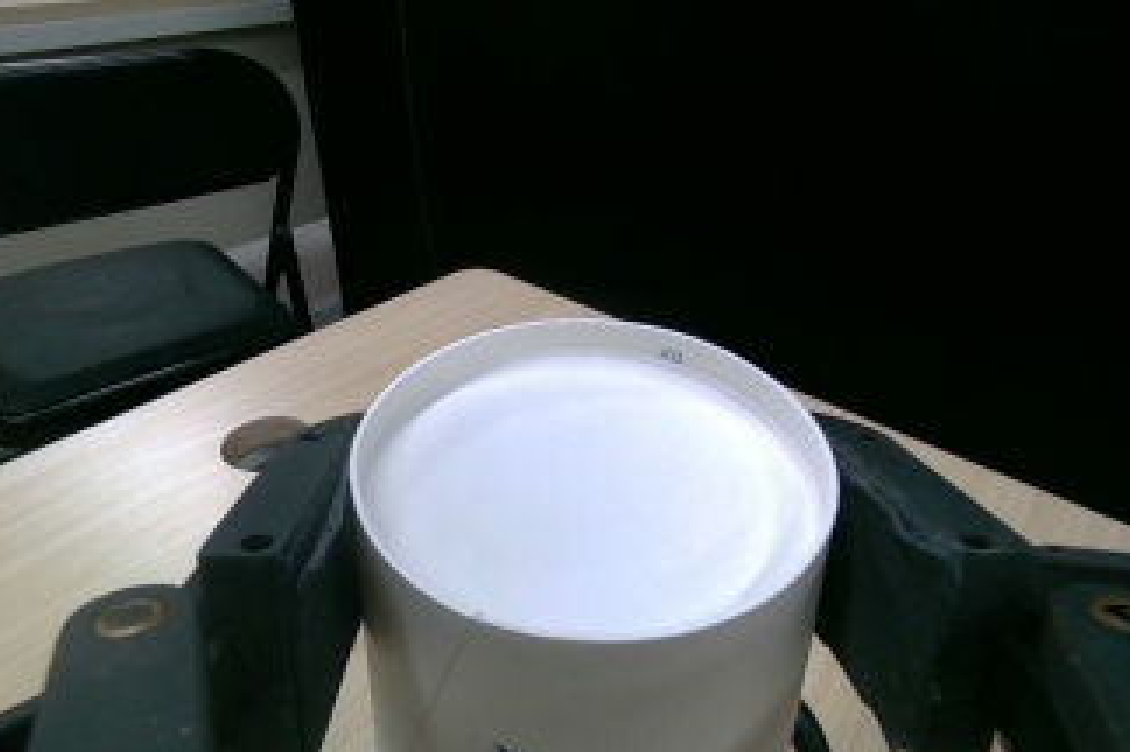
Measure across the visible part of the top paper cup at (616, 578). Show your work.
True size: about 4.8 cm
Endpoints: (362, 578), (820, 578)
Apparent size = 820 - 362 = 458 px
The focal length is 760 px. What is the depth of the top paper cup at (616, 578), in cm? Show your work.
Distance = focal length * true size / apparent size = 760 * 4.8 / 458 = 8.0 cm
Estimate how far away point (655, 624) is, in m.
0.074
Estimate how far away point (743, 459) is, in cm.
8.9
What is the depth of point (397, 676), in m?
0.082
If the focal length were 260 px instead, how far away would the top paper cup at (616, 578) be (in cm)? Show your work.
Distance = focal length * true size / apparent size = 260 * 4.8 / 458 = 2.7 cm
